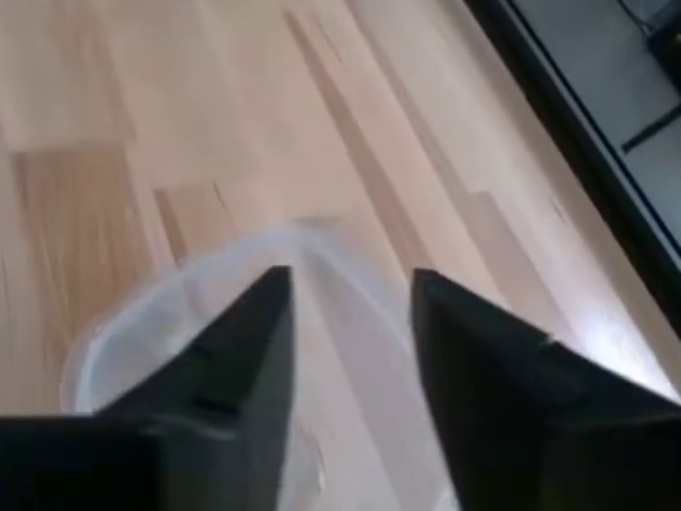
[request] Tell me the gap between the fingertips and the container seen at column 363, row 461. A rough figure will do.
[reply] 109 millimetres
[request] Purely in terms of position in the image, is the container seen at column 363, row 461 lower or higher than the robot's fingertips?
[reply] lower
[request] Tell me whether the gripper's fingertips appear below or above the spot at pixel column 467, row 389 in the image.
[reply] above
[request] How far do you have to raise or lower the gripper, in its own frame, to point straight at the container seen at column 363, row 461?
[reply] 95 millimetres down
